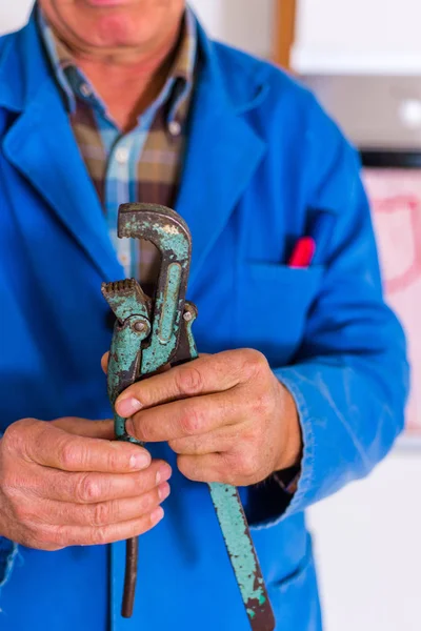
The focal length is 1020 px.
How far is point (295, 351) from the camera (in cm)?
97.8
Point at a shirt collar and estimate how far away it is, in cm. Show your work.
Location: (87, 93)
Edge pixels: (52, 67), (193, 69)
Span in pixels = √((193 − 52)² + (69 − 67)²) = 141 px
Physical span ≈ 13.2 cm
Distance = focal length × physical span ÷ span in pixels = 1020 × 13.2 ÷ 141 = 95.5 cm
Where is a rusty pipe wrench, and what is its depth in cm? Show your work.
Location: (172, 346)
Edge pixels: (127, 204), (254, 630)
Span in pixels = √((254 − 127)² + (630 − 204)²) = 445 px
Physical span ≈ 31.2 cm
Distance = focal length × physical span ÷ span in pixels = 1020 × 31.2 ÷ 445 = 71.5 cm
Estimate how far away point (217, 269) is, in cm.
93.9
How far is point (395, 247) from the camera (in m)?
1.260
